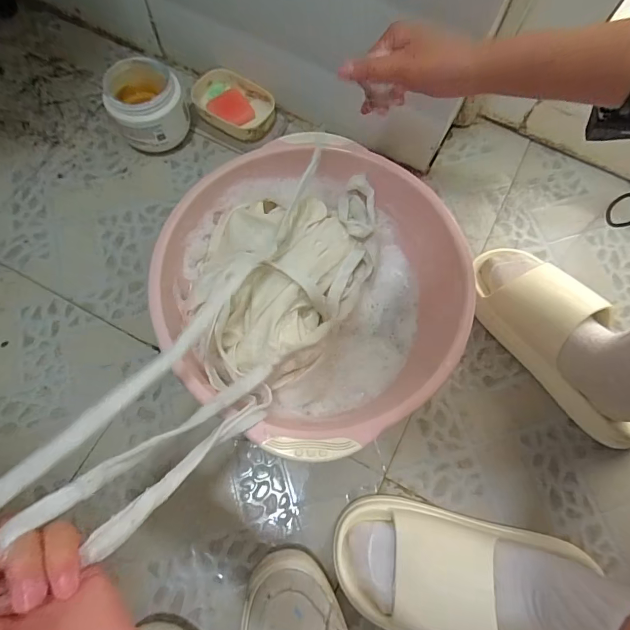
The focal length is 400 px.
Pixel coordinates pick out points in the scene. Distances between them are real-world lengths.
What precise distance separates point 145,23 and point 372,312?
55.3cm

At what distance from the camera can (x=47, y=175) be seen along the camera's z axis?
563mm

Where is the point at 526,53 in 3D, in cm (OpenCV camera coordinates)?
(17.2, -21.3, 32.2)

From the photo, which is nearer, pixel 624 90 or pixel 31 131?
pixel 624 90

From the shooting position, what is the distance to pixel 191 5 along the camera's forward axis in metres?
0.53

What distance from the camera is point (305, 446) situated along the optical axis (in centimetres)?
32.4

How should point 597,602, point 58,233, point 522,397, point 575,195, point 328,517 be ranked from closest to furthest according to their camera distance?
point 597,602 < point 328,517 < point 522,397 < point 58,233 < point 575,195

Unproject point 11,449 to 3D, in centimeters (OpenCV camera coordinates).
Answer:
(-34.6, 15.3, 45.0)

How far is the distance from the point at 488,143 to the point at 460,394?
39.9cm

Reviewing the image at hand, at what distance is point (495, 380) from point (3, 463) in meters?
0.58

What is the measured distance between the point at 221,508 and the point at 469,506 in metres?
0.27

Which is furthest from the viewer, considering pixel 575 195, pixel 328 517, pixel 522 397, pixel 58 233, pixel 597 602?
pixel 575 195

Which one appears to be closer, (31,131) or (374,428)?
(374,428)

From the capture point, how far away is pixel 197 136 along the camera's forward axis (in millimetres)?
594

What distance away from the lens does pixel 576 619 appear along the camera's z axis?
0.898 feet

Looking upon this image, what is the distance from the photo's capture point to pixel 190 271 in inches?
16.67

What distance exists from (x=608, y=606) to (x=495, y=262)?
35.3cm

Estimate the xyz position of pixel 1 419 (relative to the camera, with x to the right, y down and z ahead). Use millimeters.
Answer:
(-362, 121, 456)

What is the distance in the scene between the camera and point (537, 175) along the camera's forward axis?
59.7 centimetres

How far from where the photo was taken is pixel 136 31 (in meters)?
0.61

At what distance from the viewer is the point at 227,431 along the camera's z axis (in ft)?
0.99

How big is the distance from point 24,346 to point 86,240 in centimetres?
15.4

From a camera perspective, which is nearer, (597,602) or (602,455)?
(597,602)
